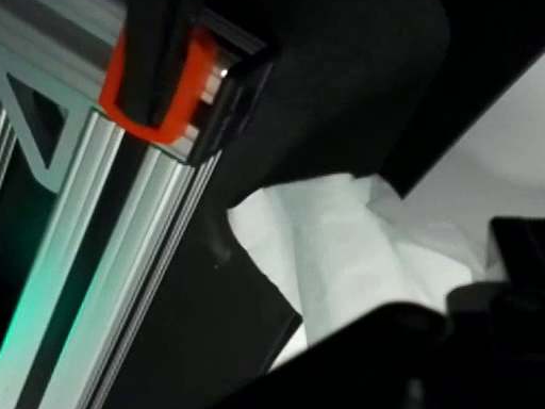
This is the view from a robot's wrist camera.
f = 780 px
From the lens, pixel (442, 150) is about 27.4 centimetres away.
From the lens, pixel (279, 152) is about 29.4 centimetres away.
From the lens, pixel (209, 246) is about 31.9 centimetres away.
